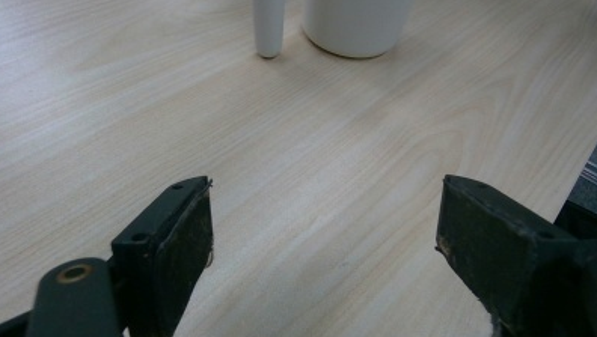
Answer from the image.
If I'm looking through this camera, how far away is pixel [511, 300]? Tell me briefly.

The depth of pixel [511, 300] is 6.8 cm.

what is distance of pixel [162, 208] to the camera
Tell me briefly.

The estimated depth of pixel [162, 208] from the camera is 7.6 cm.

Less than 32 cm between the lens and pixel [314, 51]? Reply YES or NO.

YES

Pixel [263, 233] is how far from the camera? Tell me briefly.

Relative to the camera, pixel [263, 233] sits at a depth of 14.1 cm.

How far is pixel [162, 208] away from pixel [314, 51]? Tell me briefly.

Pixel [162, 208] and pixel [314, 51] are 17.7 cm apart.

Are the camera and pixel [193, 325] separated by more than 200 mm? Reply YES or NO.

NO

